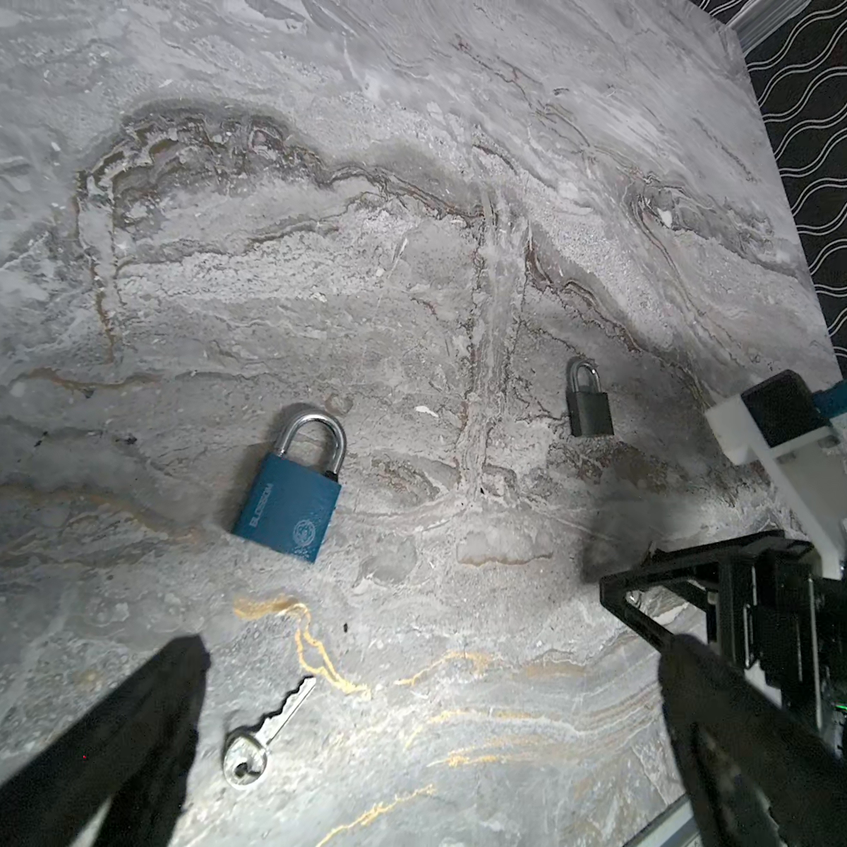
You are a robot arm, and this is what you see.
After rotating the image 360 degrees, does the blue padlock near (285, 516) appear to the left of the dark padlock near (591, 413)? yes
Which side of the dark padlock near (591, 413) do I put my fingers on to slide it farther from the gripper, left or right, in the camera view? left
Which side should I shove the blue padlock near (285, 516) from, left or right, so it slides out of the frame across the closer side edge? right
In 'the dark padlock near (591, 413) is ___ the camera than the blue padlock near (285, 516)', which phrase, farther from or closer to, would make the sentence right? farther from
